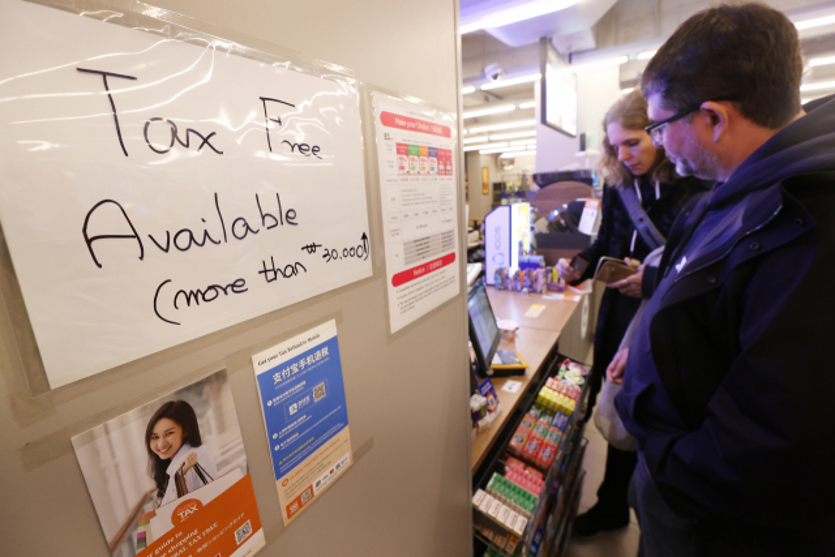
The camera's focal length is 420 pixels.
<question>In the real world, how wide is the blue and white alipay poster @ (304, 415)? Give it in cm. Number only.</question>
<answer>9.1</answer>
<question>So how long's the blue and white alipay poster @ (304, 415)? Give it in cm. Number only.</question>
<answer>19.3</answer>
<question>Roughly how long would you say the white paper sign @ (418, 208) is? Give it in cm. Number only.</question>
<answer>29.5</answer>
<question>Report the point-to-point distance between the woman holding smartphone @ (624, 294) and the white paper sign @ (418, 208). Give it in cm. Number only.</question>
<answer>98.7</answer>
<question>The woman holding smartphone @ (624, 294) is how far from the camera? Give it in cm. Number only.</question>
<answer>131.1</answer>
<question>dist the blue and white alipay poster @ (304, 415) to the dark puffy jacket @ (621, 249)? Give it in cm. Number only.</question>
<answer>131.3</answer>
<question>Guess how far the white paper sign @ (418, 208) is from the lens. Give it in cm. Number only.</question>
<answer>58.2</answer>
